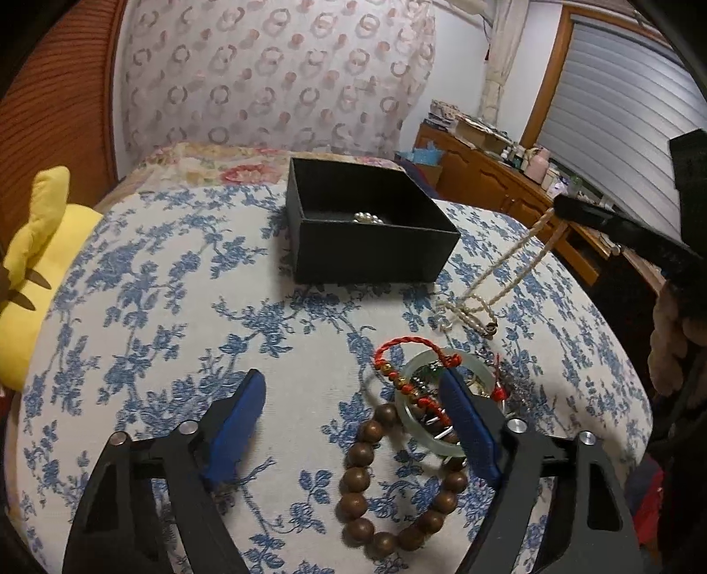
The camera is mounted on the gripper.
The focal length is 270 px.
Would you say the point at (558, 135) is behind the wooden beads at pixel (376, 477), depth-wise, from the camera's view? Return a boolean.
True
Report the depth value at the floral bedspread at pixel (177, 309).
It's 16.1 centimetres away.
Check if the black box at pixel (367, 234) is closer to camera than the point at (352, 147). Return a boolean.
True
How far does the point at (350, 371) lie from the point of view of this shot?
Estimated at 16.3 centimetres.
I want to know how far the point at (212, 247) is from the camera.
The depth is 21.1 centimetres.
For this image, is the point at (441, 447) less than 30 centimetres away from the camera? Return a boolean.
True
